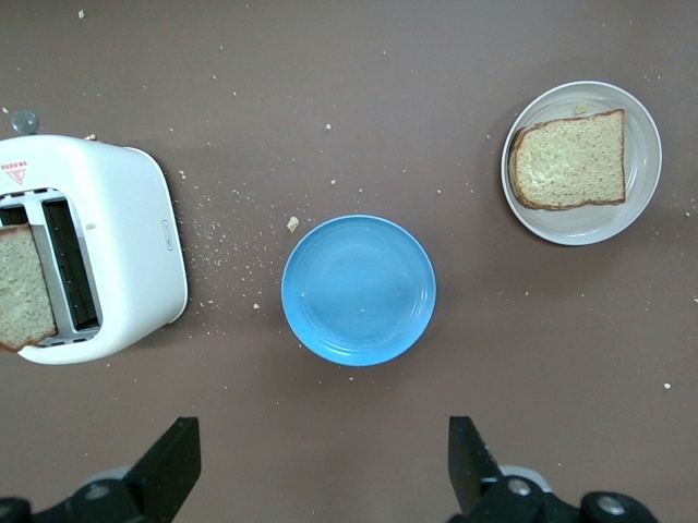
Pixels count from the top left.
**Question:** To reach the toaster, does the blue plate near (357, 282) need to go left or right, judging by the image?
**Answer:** Left.

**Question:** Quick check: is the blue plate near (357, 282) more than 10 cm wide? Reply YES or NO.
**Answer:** YES.

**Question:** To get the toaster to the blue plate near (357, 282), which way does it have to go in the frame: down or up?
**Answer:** Down.

